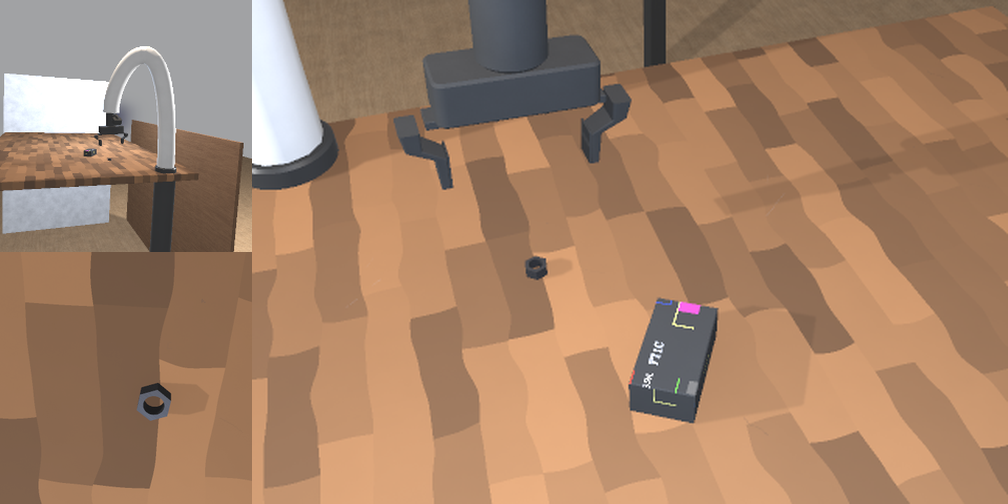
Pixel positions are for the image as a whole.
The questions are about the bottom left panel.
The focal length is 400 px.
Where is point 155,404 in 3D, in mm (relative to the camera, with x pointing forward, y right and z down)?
(211, 15, 14)

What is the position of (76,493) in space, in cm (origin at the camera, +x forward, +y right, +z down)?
(24.3, -3.0, 7.0)

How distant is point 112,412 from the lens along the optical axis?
21.6 centimetres

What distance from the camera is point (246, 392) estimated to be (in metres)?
0.202

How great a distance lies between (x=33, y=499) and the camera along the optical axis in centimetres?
24.9

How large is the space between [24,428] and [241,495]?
0.132 meters

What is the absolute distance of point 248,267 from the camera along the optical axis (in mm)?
175

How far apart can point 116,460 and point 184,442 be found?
1.61 inches

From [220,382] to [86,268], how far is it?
0.087 meters

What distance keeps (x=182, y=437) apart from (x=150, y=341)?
5.8cm

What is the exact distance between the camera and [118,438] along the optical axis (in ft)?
0.730

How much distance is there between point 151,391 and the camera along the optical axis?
0.198 metres

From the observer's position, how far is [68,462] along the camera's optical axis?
234 mm

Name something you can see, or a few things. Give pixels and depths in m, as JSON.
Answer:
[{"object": "nut", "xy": [154, 410], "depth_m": 0.208}]

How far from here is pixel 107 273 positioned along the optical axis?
184 mm

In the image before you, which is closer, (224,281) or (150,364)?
(224,281)
